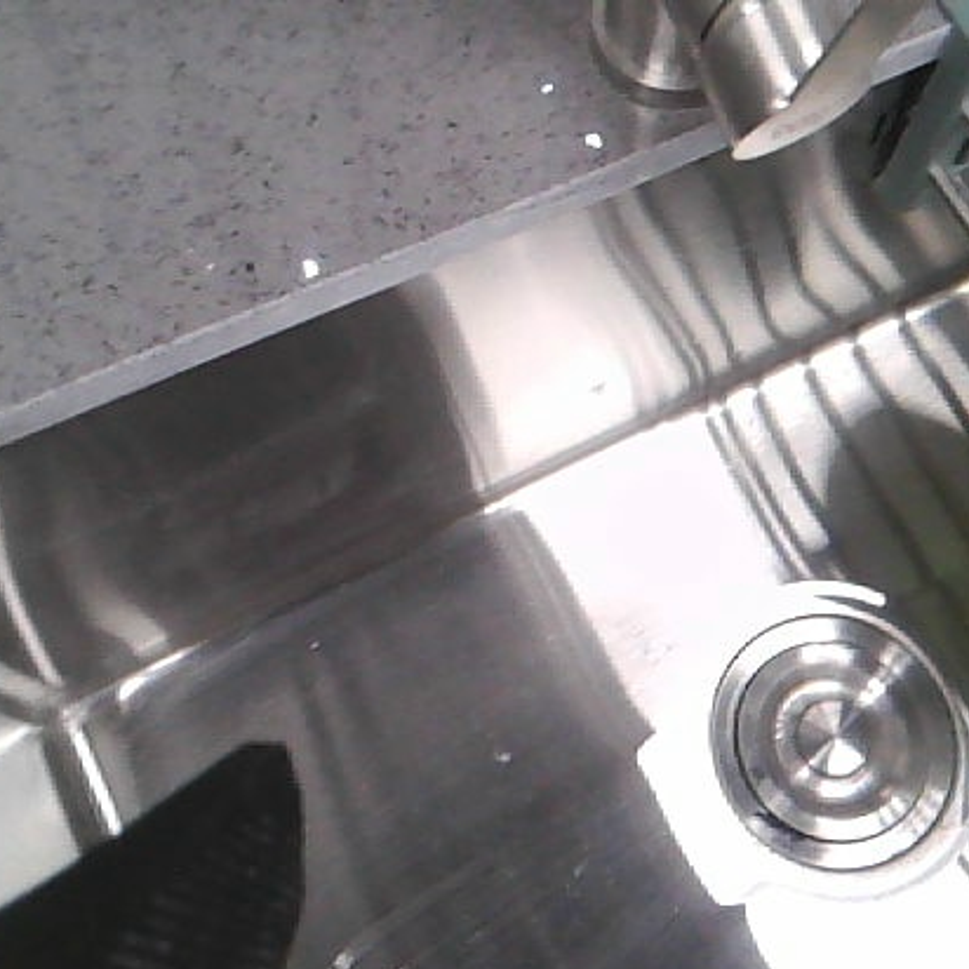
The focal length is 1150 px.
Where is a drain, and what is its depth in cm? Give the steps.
Position in the image: (850, 763)
Edge pixels: (753, 637), (934, 863)
Size in the image = sqrt((934 - 753)^2 + (863 - 637)^2) = 290 px
True size: about 11.9 cm
Distance = focal length * true size / size in the image = 1150 * 11.9 / 290 = 47.2 cm
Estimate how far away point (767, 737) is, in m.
0.494
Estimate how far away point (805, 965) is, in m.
0.465
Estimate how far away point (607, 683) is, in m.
0.492
